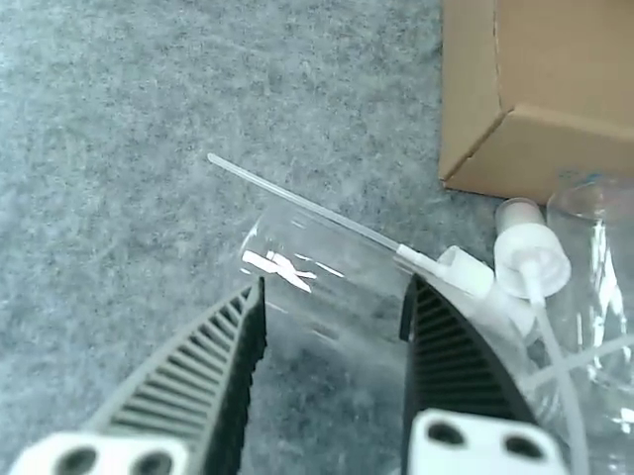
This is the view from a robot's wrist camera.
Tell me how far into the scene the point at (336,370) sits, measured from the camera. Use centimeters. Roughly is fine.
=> The depth is 16 cm.
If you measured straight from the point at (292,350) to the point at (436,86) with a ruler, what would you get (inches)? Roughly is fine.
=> My estimate is 6 in.
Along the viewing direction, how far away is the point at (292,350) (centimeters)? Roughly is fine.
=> Estimated at 17 cm.
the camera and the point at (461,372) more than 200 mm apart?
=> No
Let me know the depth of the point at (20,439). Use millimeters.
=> Approximately 144 mm.
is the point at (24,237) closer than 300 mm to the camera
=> Yes
